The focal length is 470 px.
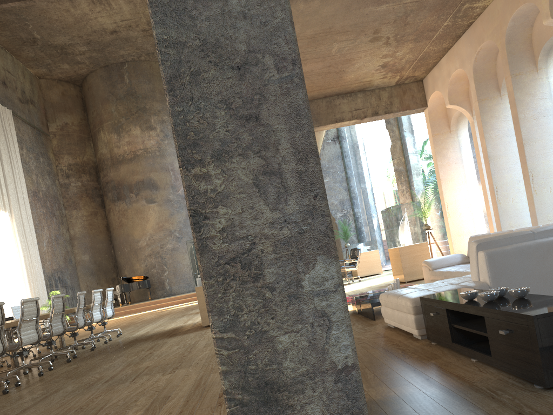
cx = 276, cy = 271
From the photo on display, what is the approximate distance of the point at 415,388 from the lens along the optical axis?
8.78 ft

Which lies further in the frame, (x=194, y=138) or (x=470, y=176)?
(x=470, y=176)

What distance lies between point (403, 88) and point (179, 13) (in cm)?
874

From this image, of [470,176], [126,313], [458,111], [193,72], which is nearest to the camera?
[193,72]

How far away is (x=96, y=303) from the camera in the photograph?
894cm

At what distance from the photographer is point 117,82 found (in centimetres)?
2230

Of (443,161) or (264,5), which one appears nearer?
(264,5)

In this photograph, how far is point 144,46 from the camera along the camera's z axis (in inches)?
837

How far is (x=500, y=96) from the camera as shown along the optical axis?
747cm

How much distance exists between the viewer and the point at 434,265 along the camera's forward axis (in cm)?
644

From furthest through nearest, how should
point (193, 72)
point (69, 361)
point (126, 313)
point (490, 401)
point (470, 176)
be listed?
point (470, 176) > point (126, 313) > point (69, 361) > point (490, 401) > point (193, 72)

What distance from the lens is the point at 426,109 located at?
9.39 m

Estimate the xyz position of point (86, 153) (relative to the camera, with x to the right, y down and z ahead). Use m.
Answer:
(-9.41, -5.87, 23.53)

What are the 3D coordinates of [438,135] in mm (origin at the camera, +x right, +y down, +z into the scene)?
(3201, -2686, 9393)

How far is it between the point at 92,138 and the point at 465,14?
69.1 ft

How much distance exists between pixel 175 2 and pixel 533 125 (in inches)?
253

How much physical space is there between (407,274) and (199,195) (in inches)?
328

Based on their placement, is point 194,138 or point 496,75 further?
point 496,75

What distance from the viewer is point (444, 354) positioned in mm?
3318

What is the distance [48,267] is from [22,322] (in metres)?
14.7

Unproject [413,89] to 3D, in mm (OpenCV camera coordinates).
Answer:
(2686, -3574, 9310)

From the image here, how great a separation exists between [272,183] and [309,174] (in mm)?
122

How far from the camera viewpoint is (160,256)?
2240cm
